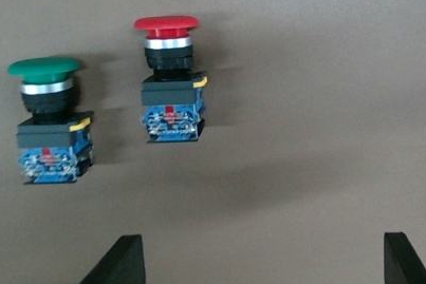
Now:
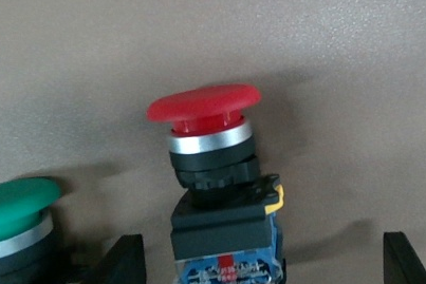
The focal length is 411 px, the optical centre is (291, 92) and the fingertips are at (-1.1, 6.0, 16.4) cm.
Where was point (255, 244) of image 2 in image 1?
[186, 102]
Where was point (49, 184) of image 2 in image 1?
[72, 60]
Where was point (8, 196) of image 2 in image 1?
[50, 62]
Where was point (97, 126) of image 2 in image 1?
[101, 30]
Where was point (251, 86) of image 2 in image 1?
[194, 17]
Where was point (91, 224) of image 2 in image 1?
[95, 88]
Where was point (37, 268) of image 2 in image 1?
[64, 104]
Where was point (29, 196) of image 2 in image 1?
[61, 63]
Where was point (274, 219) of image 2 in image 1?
[200, 93]
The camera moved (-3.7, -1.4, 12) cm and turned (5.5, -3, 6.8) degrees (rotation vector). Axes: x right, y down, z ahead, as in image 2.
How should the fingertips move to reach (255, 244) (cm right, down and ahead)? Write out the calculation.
Same point in image 1: (186, 102)
Lens distortion: small
With the camera's turn undone = (186, 102) rotated by (-5.5, 3, -6.8) degrees = (212, 152)
Shift in y = 152 − 244 = -92 px
Pixels from centre = 152 − 92 = 60 px
Depth = (focal length × move down − pixels from centre × move ahead) ÷ shift = (411 × (-1.4) − 60 × 12) ÷ (-92) = (-575.4 − 720) ÷ (-92) = -1295.4 ÷ (-92) = 14.1 cm
Right of the camera = (x − centre x) × depth ÷ focal length = (255 − 291) × 14.1 ÷ 411 = -1.2 cm
Down from the camera = (y − centre y) × depth ÷ focal length = (244 − 92) × 14.1 ÷ 411 = 5.2 cm
Offset = (right, down, depth) − fingertips = (-1.2, 5.2, 14.1) − (-1.1, 6.0, 16.4) = (-0.1, -0.8, -2.3) cm
Between the fingers? yes
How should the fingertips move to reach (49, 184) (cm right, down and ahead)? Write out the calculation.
Same point in image 1: (72, 60)
Lens distortion: small
With the camera's turn undone = (72, 60) rotated by (-5.5, 3, -6.8) degrees = (99, 124)
Shift in y = 124 − 184 = -60 px
Pixels from centre = 124 − 92 = 32 px
Depth = (focal length × move down − pixels from centre × move ahead) ÷ shift = (411 × (-1.4) − 32 × 12) ÷ (-60) = (-575.4 − 384) ÷ (-60) = -959.4 ÷ (-60) = 16.0 cm
Right of the camera = (x − centre x) × depth ÷ focal length = (49 − 291) × 16.0 ÷ 411 = -9.4 cm
Down from the camera = (y − centre y) × depth ÷ focal length = (184 − 92) × 16.0 ÷ 411 = 3.6 cm
Offset = (right, down, depth) − fingertips = (-9.4, 3.6, 16.0) − (-1.1, 6.0, 16.4) = (-8.3, -2.4, -0.4) cm
Between the fingers? no
